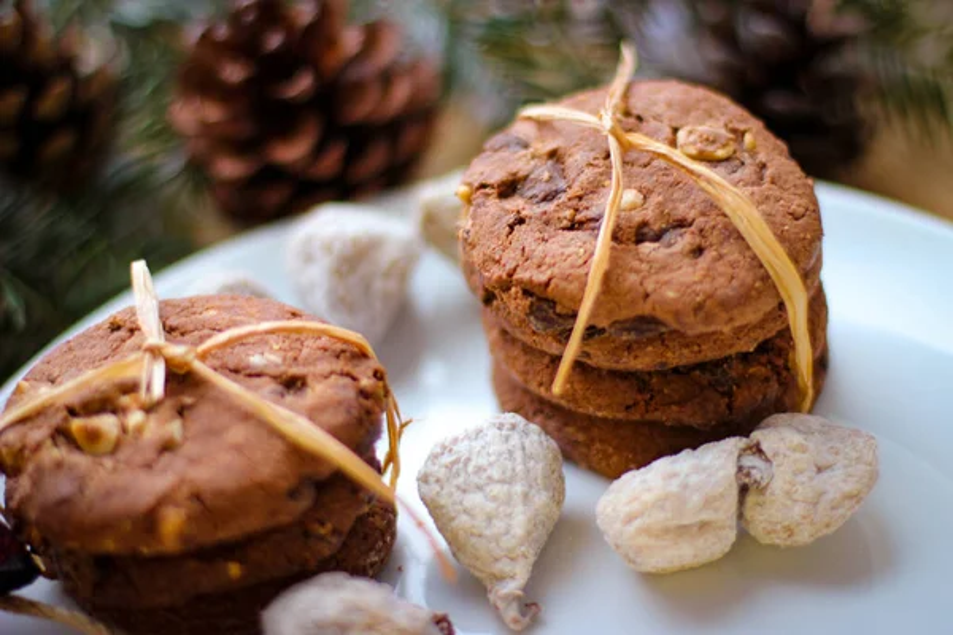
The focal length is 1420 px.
1. Would the chocolate chip cookie seen at (648, 237) go between two walls 100 mm apart? Write 1 for yes and 0 for no.
1
2. How far does the chocolate chip seen at (639, 327) extend at its longest, in mm? A rough figure will do.
11
3. The cookie stack bottom cookie seen at (650, 397) — how long is it, in mm? A rough figure will do.
60
